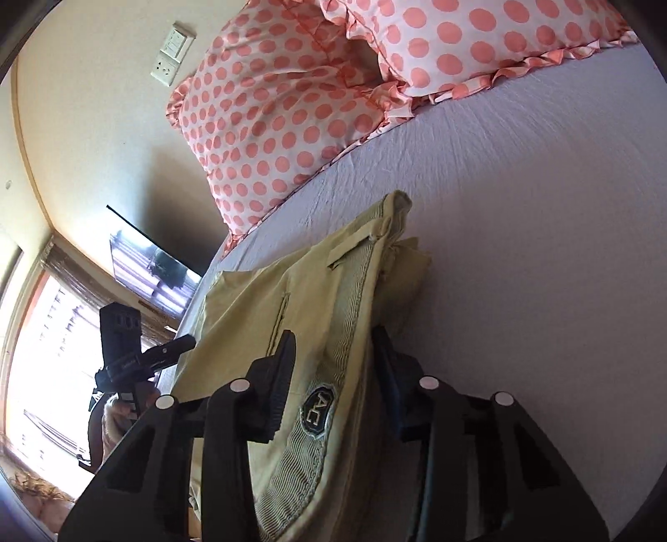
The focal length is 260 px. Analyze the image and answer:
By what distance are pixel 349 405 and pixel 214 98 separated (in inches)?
20.98

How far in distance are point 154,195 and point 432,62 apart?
1.028 m

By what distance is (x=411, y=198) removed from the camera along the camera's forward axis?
6.94 inches

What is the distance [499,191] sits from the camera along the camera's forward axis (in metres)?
0.119

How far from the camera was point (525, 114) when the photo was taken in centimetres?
12.6

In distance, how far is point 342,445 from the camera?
0.077m

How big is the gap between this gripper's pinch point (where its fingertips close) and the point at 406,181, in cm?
14.0

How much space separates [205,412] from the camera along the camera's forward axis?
6.7cm

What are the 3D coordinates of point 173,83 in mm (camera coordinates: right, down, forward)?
(-400, -470, 417)

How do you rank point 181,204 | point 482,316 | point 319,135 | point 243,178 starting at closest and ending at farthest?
point 482,316, point 319,135, point 243,178, point 181,204

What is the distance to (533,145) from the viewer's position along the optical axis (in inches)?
4.38

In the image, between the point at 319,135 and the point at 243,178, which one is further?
the point at 243,178

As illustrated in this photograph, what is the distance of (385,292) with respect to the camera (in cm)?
11.6

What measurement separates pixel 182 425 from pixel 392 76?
0.423 metres

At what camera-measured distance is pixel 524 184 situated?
0.351 feet

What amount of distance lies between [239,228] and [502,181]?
1.581ft

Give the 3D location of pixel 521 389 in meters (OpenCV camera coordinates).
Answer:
(0.067, 0.042, 0.066)

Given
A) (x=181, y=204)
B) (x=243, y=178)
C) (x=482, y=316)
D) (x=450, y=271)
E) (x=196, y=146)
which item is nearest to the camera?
(x=482, y=316)

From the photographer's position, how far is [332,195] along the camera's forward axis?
0.955ft

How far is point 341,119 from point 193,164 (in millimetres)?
566

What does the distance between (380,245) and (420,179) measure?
0.098 meters

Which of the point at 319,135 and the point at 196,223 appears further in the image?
the point at 196,223

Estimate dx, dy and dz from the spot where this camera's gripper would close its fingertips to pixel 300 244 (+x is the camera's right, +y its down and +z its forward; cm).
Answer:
(-3.7, -6.5, 14.6)

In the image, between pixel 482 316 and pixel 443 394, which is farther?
pixel 482 316

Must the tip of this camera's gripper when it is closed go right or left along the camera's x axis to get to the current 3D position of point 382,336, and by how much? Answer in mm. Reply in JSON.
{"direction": "right", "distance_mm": 19}

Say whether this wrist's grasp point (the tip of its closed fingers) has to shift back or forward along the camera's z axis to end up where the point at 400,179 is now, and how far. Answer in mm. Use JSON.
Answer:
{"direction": "forward", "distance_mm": 72}

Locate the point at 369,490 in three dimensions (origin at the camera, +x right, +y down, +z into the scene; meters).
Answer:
(0.015, 0.093, 0.078)
